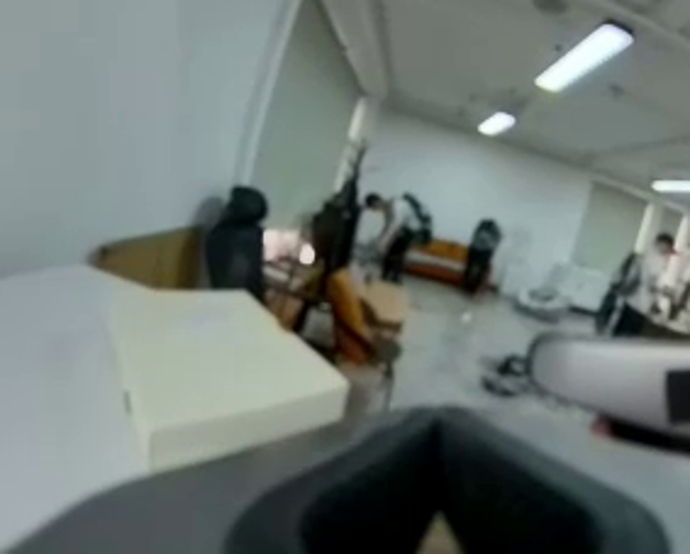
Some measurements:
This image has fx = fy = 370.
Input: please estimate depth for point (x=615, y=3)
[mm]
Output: 1262 millimetres
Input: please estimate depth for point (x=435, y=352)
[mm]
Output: 3278 millimetres
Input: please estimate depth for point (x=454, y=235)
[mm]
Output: 5415 millimetres
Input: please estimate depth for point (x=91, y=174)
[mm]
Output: 909 millimetres
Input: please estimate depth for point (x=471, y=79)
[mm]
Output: 3745 millimetres
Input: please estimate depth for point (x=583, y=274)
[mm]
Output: 5216 millimetres
